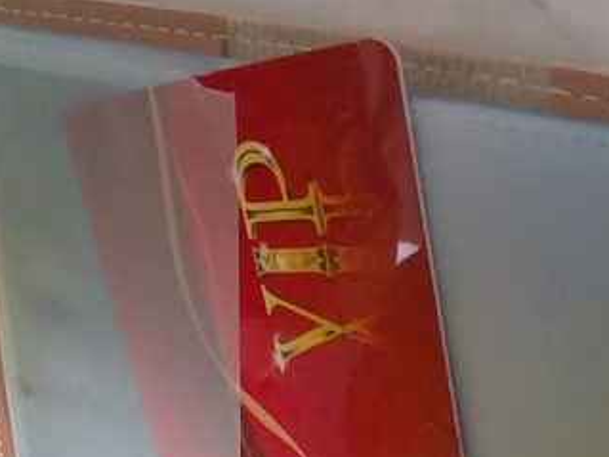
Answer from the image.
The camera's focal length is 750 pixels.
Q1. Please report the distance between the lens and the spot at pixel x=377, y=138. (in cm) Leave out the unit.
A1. 8.1

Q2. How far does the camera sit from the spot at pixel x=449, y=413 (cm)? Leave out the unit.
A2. 8.5

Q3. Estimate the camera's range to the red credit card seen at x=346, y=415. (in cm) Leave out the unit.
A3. 9.2

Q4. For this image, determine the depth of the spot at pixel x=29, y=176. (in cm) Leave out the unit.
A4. 11.7

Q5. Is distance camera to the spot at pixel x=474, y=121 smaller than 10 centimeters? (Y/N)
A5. Y

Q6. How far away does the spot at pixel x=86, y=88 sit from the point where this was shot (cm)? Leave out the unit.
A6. 10.5

